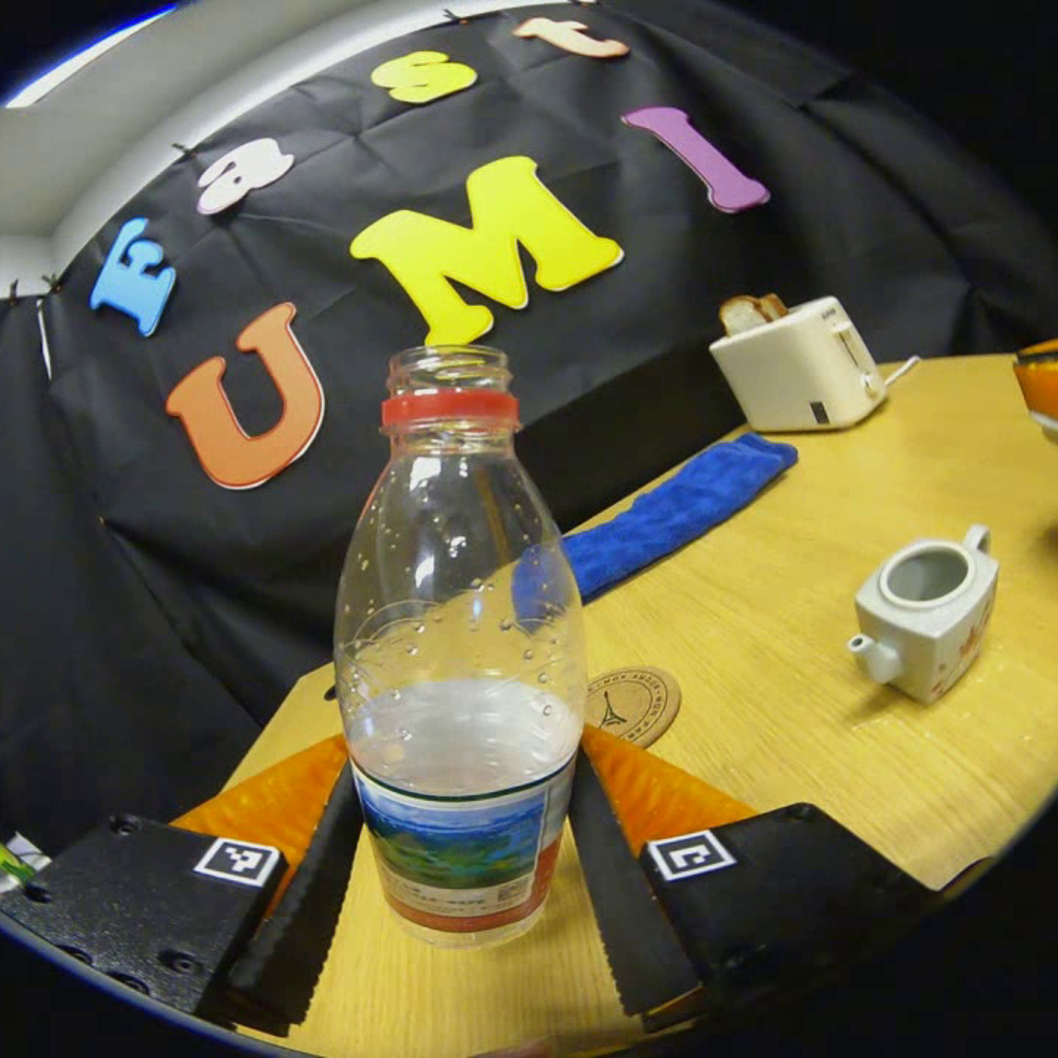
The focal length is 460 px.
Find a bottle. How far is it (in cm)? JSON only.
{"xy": [463, 673], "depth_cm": 8.6}
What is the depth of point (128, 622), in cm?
62.9
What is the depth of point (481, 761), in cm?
8.4
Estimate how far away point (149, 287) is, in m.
0.65
